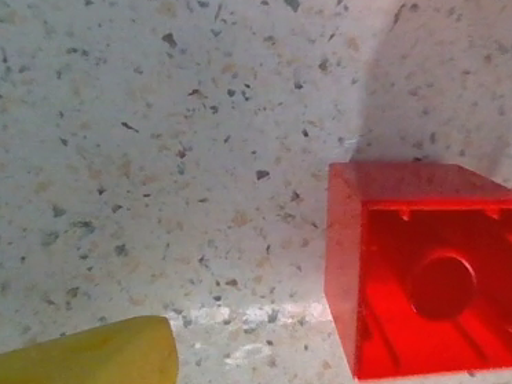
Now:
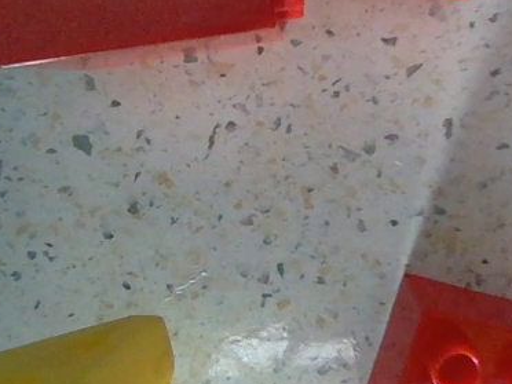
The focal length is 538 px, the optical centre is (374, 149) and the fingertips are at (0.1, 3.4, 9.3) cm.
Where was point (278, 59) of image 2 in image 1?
out of view
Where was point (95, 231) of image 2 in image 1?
[288, 80]
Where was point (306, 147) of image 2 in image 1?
[469, 36]
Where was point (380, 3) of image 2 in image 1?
out of view
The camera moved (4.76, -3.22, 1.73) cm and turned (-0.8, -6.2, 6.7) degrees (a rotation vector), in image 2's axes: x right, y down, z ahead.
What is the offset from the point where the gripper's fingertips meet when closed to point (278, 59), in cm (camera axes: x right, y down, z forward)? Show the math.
In image 1: out of view, so can't triangulate
Estimated depth ≈ 10.6 cm
Right of the camera = (x - centre x) · depth / focal length = (278 - 374) · 10.6 / 538 = -1.9 cm
Down from the camera = (y - centre y) · depth / focal length = (59 - 149) · 10.6 / 538 = -1.8 cm
From the fingertips = (right, down, depth) - fingertips = (-1.9, -1.8, 10.6) - (0.1, 3.4, 9.3) = (-2.0, -5.2, 1.3) cm
Would the fingertips close on that exact spot? no
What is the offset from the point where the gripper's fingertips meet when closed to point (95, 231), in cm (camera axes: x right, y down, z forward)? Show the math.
In image 1: (288, 80)
Lens distortion: small
With the camera's turn undone = (288, 80) rotated by (0.8, 6.2, -6.7) degrees = (339, 80)
Shift in x = 339 - 95 = 244 px
Pixels from centre = 339 - 374 = -35 px
Depth = (focal length · move right - pixels from centre · move ahead) / shift = (538 · 4.76 - (-35) · 1.73) / 244 = (2560.88 - (-60.55)) / 244 = 2621.43 / 244 = 10.7 cm
Right of the camera = (x - centre x) · depth / focal length = (95 - 374) · 10.7 / 538 = -5.5 cm
Down from the camera = (y - centre y) · depth / focal length = (231 - 149) · 10.7 / 538 = 1.6 cm
From the fingertips = (right, down, depth) - fingertips = (-5.5, 1.6, 10.7) - (0.1, 3.4, 9.3) = (-5.6, -1.8, 1.4) cm
Would the fingertips close on that exact spot? no
